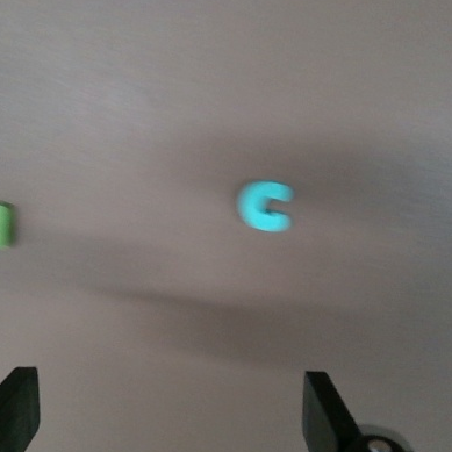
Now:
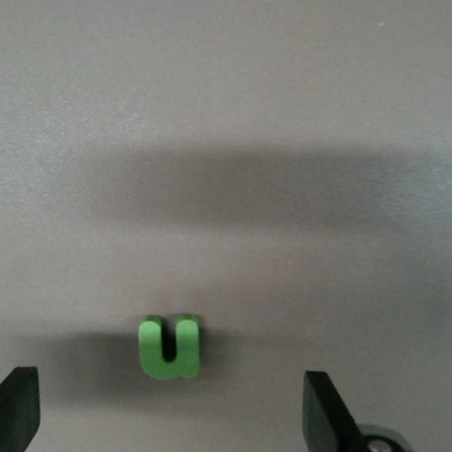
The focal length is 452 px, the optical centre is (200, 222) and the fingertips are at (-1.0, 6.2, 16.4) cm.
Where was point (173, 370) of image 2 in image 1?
out of view
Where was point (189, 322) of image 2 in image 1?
[3, 207]
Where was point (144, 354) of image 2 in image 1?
out of view
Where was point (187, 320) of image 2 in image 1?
[2, 205]
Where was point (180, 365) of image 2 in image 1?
out of view
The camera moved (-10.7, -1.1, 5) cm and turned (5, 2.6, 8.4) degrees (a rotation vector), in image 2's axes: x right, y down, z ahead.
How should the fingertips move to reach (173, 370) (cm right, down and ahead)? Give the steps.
Match in image 1: out of view, so can't triangulate
Estimated depth ≈ 17.7 cm
Right of the camera = (x - centre x) * depth / focal length = (173 - 200) * 17.7 / 452 = -1.1 cm
Down from the camera = (y - centre y) * depth / focal length = (370 - 222) * 17.7 / 452 = 5.8 cm
Offset = (right, down, depth) - fingertips = (-1.1, 5.8, 17.7) - (-1.0, 6.2, 16.4) = (-0.1, -0.4, 1.3) cm
Would the fingertips close on that exact spot? maybe
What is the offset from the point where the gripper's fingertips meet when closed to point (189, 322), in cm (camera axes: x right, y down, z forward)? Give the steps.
Match in image 1: (3, 207)
Lens distortion: small
Corrected for the turn = (3, 207) rotated by (-5, -2.6, -8.4) degrees = (-20, 278)
Shift in x = -20 - 189 = -209 px
Pixels from centre = -20 - 200 = -220 px
Depth = (focal length * move right - pixels from centre * move ahead) / shift = (452 * (-10.7) - (-220) * 5) / (-209) = (-4836.4 - (-1100)) / (-209) = -3736.4 / (-209) = 17.9 cm
Right of the camera = (x - centre x) * depth / focal length = (189 - 200) * 17.9 / 452 = -0.4 cm
Down from the camera = (y - centre y) * depth / focal length = (322 - 222) * 17.9 / 452 = 4.0 cm
Offset = (right, down, depth) - fingertips = (-0.4, 4.0, 17.9) - (-1.0, 6.2, 16.4) = (0.6, -2.2, 1.5) cm
Would the fingertips close on that exact spot? no
